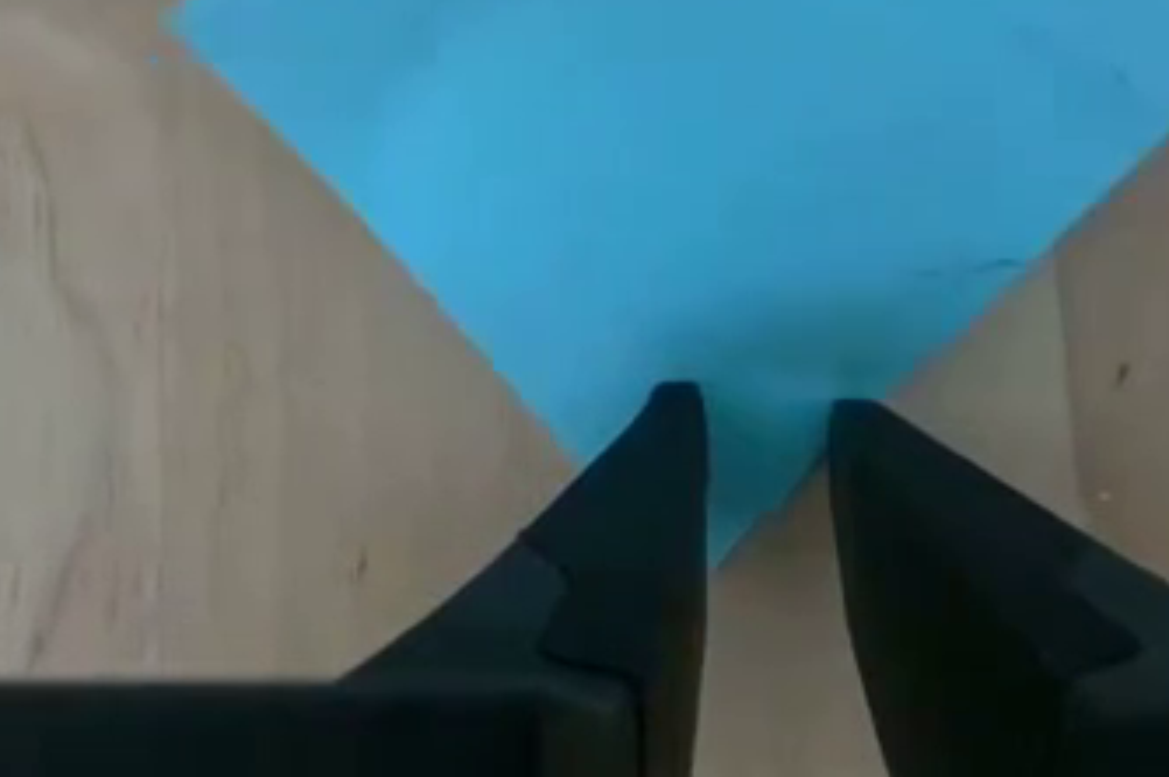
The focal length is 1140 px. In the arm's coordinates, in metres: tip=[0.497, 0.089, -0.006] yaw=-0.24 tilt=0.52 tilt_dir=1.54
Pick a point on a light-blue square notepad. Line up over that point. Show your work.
Light-blue square notepad: at (712, 33)
Where the gripper would land: (774, 453)
Error right in the picture ≈ -0.004 m
Error up in the picture ≈ 0.039 m
Picture right, in the arm's axes = (cos(yaw), sin(yaw)) = (cos(-0.24), sin(-0.24)) = (0.971, -0.238)
Picture up, in the arm's axes = (-sin(yaw), cos(yaw)) = (0.238, 0.971)
Move = error right × picture right + error up × picture up = -0.004 × (0.971, -0.238) + 0.039 × (0.238, 0.971) = (0.005, 0.039) m
Target = tip + move = (0.497, 0.089) + (0.005, 0.039) = (0.502, 0.128) m
Length of the move = √(0.005² + 0.039²) = 0.039 m
Already lined up (within 0.02 m)? 0.039 ≥ 0.02, so no
